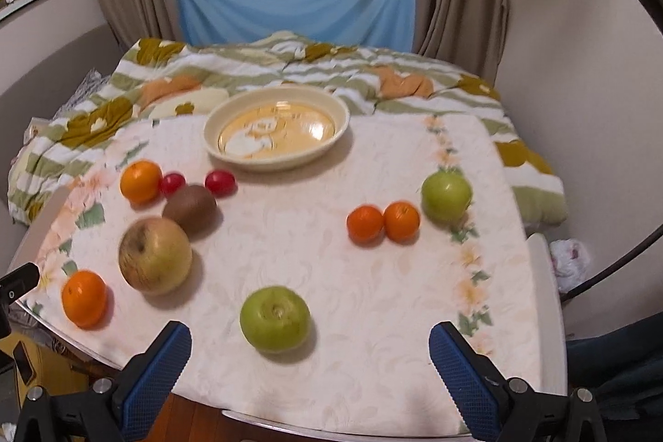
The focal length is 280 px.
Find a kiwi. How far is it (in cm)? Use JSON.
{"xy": [190, 210], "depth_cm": 25.9}
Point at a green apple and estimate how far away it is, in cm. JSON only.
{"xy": [275, 318], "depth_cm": 18.5}
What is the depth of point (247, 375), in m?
0.20
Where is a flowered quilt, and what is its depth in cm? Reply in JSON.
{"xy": [401, 64], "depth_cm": 93.5}
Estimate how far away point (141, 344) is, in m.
0.21
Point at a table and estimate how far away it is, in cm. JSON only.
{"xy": [355, 298], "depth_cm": 23.7}
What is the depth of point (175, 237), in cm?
21.9
